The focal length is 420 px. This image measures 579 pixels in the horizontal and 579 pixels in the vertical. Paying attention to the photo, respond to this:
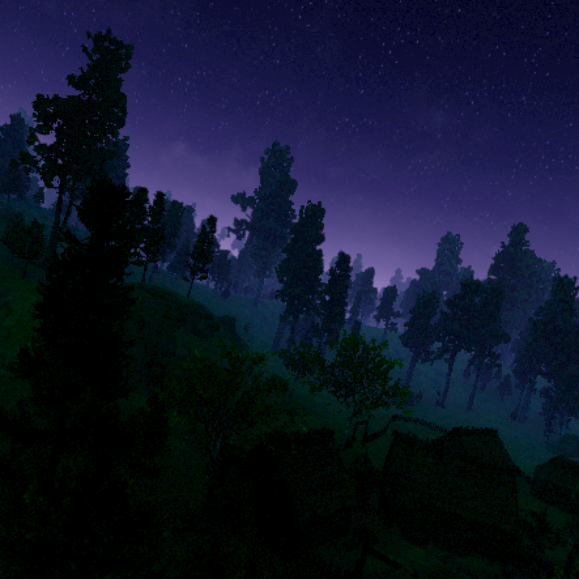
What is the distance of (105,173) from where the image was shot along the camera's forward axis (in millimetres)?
74044

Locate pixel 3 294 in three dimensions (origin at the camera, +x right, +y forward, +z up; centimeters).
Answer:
(-3916, 5594, -79)

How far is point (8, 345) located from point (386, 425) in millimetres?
61771

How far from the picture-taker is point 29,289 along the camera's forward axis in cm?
5795

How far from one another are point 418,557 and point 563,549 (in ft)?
72.1

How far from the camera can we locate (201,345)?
72.1 metres

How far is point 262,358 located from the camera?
35311 mm

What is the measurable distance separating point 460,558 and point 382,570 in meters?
9.93

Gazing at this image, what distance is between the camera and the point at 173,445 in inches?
1805

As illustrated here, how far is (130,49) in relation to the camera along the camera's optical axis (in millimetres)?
73326

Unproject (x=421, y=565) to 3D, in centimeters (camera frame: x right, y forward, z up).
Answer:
(1111, 3544, -2350)

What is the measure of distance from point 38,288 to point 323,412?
58.5 meters

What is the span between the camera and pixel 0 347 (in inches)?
1967

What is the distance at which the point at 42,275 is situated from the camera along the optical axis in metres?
65.6

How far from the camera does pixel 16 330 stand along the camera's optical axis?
173 ft

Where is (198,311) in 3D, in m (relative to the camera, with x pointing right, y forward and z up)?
(-16.37, 73.28, -4.03)
